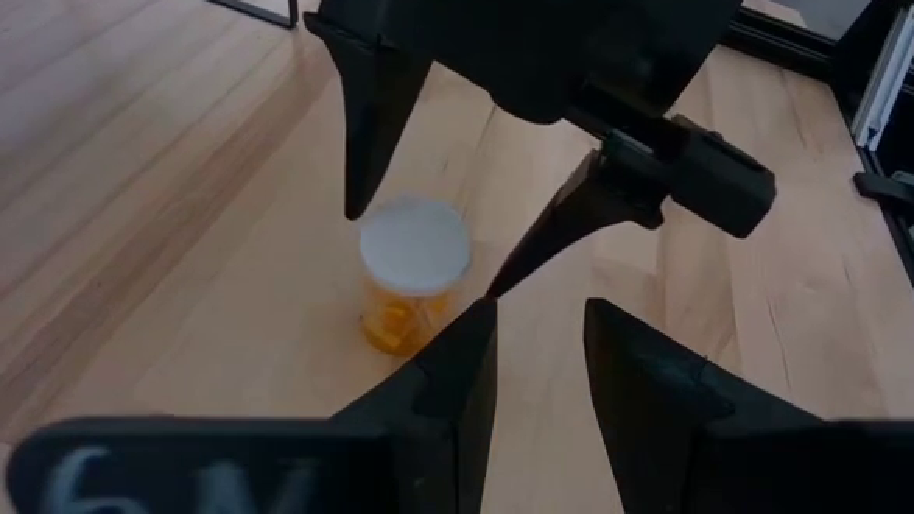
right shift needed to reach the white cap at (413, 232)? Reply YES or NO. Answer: NO
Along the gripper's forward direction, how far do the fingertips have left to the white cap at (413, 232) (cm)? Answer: 9.6
